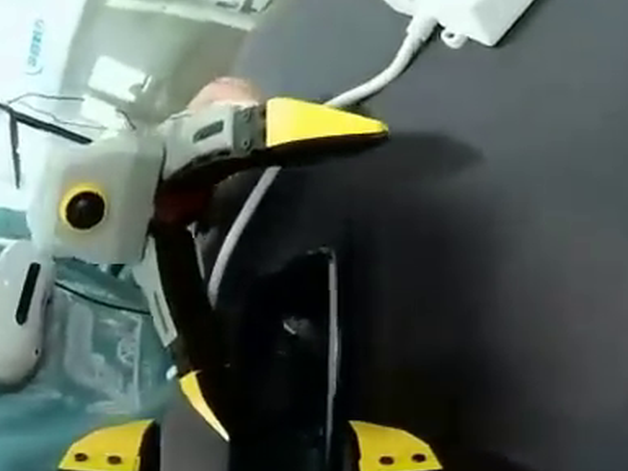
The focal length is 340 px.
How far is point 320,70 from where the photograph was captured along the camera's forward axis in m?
0.248

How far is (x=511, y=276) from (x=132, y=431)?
0.403 ft

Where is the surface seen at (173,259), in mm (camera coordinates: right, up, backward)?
(-77, -13, -178)

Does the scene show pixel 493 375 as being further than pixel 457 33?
No

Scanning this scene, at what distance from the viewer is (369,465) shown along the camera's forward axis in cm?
7.5

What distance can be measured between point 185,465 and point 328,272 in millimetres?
180

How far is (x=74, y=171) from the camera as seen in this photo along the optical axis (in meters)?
0.133

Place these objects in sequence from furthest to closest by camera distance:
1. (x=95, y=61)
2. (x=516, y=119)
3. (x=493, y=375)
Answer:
(x=95, y=61)
(x=516, y=119)
(x=493, y=375)

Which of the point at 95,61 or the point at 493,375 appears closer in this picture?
the point at 493,375

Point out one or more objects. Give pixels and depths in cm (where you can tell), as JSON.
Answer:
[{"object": "phone", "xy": [287, 427], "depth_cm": 13.3}, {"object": "dark tabletop", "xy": [584, 232]}]

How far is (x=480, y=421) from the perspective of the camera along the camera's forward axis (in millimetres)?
82

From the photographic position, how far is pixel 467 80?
0.430 feet

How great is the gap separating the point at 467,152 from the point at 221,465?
203mm

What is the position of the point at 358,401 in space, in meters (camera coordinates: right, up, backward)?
(0.018, -0.062, -0.118)

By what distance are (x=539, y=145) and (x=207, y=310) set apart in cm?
17.2

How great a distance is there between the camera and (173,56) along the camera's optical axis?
870 mm

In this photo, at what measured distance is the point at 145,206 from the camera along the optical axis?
0.165 m

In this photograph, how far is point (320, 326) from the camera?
0.144m
